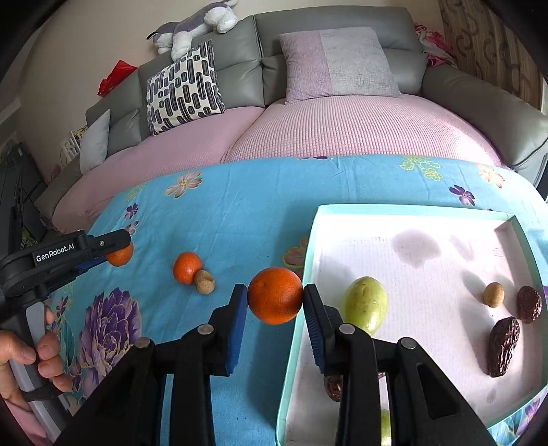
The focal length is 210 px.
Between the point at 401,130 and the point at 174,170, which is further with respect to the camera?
the point at 174,170

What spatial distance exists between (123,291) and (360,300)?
306 mm

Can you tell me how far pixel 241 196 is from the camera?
316 millimetres

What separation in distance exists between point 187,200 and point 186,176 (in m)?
0.090

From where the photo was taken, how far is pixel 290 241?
243 millimetres

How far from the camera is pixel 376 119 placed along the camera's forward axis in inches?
15.54

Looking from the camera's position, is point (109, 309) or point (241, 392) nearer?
point (241, 392)

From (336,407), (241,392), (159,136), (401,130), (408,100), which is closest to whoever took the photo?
(336,407)

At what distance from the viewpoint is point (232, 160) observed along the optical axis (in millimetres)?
467

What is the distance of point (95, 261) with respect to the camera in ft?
0.528

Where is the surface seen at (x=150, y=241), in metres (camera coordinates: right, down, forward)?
(-0.203, 0.008, 0.304)

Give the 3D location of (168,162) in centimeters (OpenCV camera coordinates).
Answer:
(-30.1, -21.0, 52.3)

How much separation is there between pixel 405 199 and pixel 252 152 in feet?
1.108

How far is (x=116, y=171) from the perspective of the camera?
65.6 centimetres

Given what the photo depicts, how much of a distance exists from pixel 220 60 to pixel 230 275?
1029 millimetres

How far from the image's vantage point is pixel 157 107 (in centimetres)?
69.9

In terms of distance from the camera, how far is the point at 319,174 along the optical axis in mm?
308

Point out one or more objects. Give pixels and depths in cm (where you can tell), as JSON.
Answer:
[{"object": "cloth", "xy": [223, 213], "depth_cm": 30.2}, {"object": "tray", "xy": [411, 210], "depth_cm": 19.4}, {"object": "small tan nut", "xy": [494, 294]}, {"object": "green fruit", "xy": [366, 304], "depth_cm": 13.7}, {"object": "small orange", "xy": [187, 268], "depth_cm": 22.1}]
